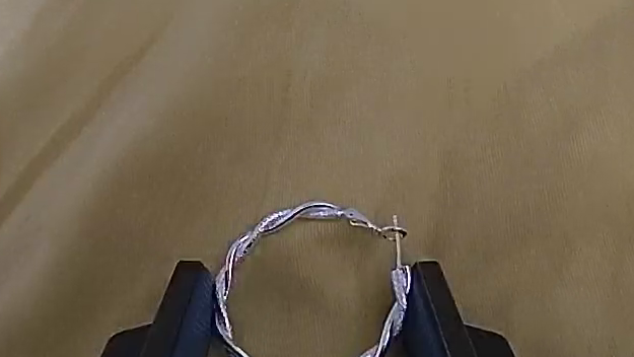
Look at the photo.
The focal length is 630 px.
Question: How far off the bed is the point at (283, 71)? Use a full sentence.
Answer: Measured up from the bed, the point at (283, 71) is at 0.0 inches.

